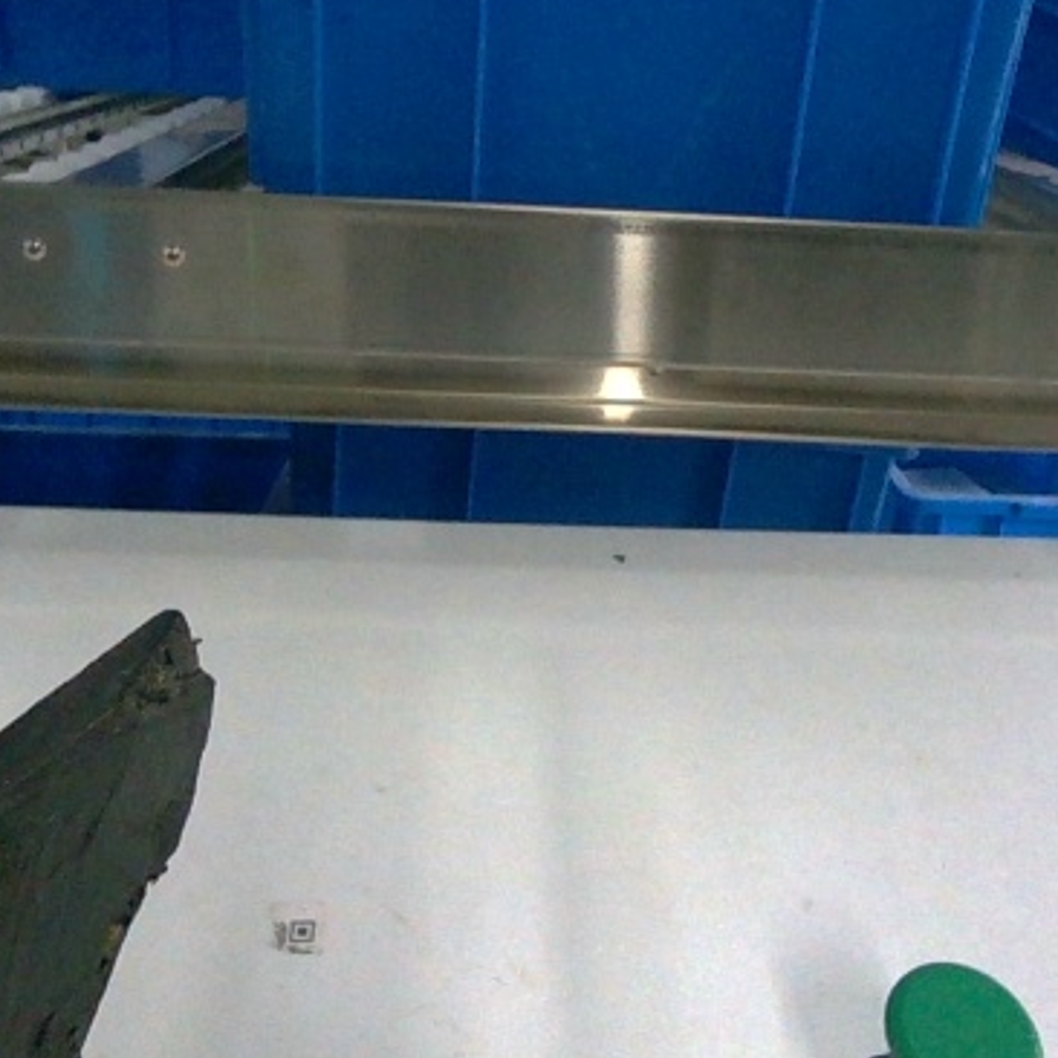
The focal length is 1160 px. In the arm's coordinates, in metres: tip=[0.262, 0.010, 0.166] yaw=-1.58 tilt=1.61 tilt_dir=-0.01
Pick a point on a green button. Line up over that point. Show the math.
Green button: pixel (964, 1018)
Going straight down, the gripper lands: below the picture
Gap right in the picture ~ 0.100 m
Gap up in the picture ~ 0.109 m
Picture right, in the arm's axes = (cos(yaw), sin(yaw)) = (cos(-1.58), sin(-1.58)) = (-0.009, -1.000)
Picture up, in the arm's axes = (-sin(yaw), cos(yaw)) = (1.000, -0.009)
Move = gap right * picture right + gap up * picture up = 0.100 * (-0.009, -1.000) + 0.109 * (1.000, -0.009) = (0.108, -0.101) m
Target = tip + move = (0.262, 0.010) + (0.108, -0.101) = (0.370, -0.091) m
Length of the move = sqrt(0.108**2 + (-0.101)**2) = 0.148 m
Lined up to begin with (within 0.02 m)? 0.148 >= 0.02, so no
